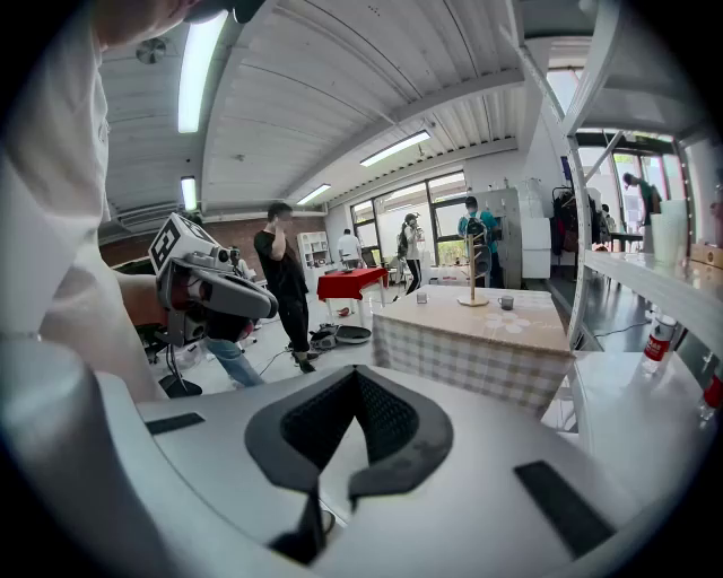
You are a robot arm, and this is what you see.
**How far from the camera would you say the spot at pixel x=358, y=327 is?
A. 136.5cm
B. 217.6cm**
B.

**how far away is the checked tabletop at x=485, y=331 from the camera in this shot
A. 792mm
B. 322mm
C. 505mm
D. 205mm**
C.

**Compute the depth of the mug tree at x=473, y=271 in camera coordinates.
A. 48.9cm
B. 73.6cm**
B.

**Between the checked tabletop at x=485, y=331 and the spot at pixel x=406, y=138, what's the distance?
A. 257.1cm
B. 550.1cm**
A.

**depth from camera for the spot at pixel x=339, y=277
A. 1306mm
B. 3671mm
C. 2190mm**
C.

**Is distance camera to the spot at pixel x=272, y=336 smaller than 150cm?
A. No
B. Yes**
A.

